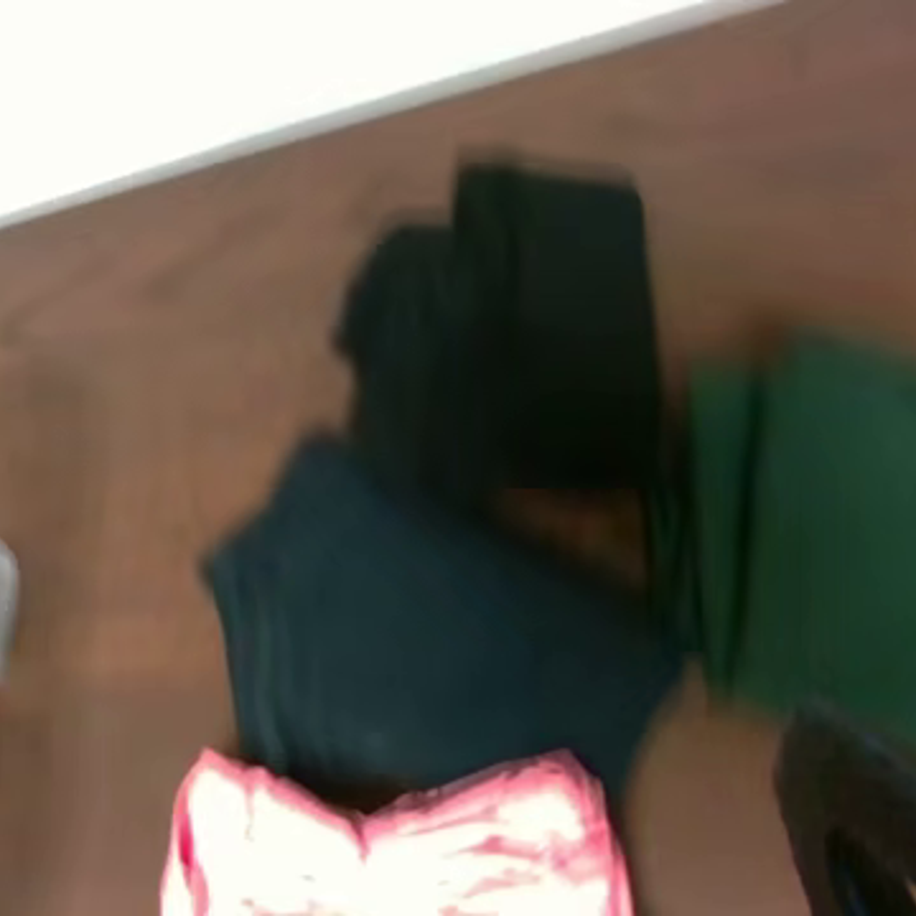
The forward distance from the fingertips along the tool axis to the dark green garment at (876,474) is 19.9 centimeters.
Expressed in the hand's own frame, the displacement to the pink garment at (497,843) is 4.5 centimeters to the right, 17.7 centimeters down and 13.8 centimeters forward.
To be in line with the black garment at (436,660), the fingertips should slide 2.7 centimeters to the right.
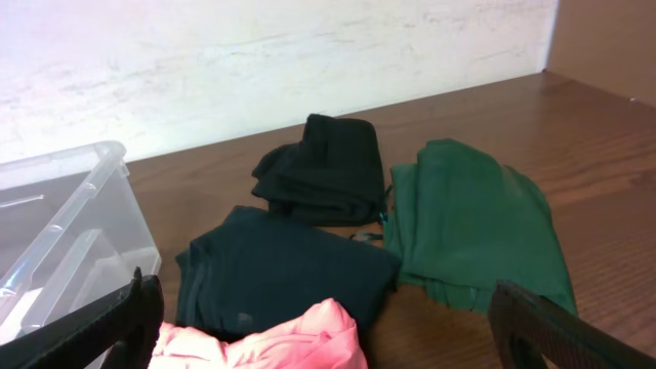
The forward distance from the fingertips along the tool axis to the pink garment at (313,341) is 7.5 centimeters.
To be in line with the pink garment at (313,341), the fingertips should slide 0.8 centimeters to the left.
